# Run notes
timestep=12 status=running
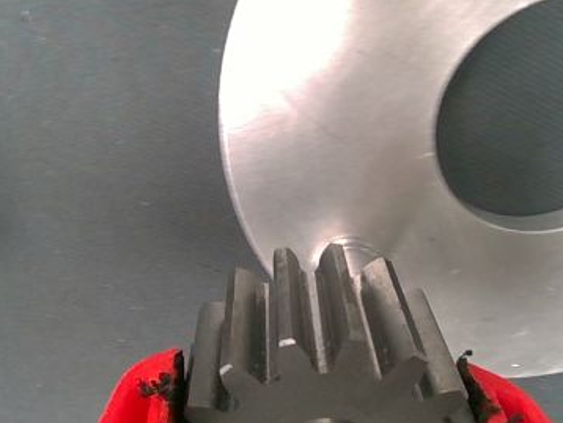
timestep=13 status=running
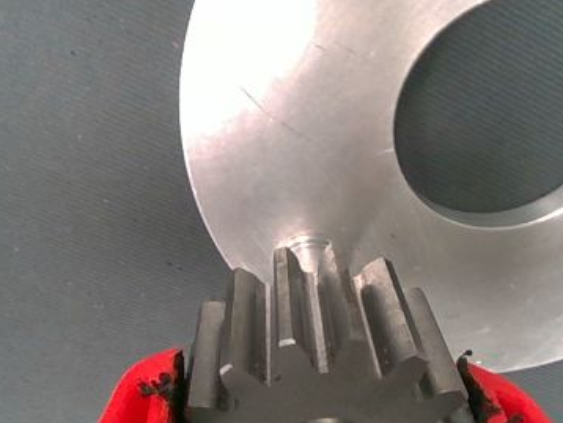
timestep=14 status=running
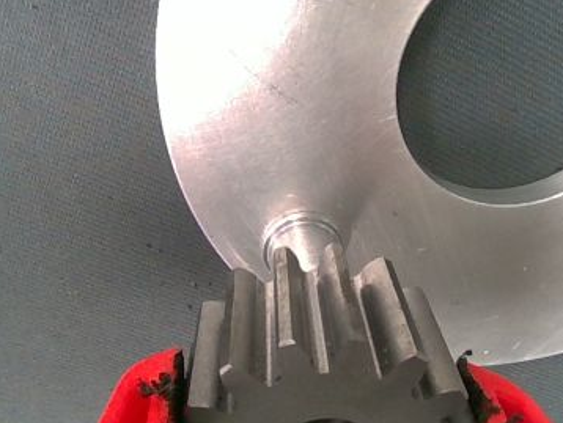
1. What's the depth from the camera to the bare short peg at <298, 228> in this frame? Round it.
5 inches.
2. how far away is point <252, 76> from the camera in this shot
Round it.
4 inches.
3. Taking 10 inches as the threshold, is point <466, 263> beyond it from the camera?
No.
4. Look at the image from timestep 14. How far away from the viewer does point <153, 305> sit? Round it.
6 inches.
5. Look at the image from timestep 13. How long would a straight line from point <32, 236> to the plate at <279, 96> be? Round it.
3 inches.
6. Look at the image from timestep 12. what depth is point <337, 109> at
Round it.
5 inches.
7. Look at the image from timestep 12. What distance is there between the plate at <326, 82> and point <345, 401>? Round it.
3 inches.
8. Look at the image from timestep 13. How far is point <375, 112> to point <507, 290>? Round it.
2 inches.
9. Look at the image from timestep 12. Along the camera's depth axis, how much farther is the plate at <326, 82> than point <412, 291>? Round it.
1 inch.
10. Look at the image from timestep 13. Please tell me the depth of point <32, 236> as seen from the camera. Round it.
6 inches.
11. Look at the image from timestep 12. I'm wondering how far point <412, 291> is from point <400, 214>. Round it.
2 inches.
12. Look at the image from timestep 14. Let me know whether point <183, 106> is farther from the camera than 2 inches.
Yes.
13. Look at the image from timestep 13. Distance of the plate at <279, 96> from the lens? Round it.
5 inches.
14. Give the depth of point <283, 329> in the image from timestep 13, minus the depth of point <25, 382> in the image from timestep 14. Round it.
-3 inches.
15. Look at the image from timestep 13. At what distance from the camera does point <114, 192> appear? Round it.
5 inches.
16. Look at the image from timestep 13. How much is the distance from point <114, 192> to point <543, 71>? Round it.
4 inches.
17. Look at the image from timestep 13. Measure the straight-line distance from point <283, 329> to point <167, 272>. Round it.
3 inches.
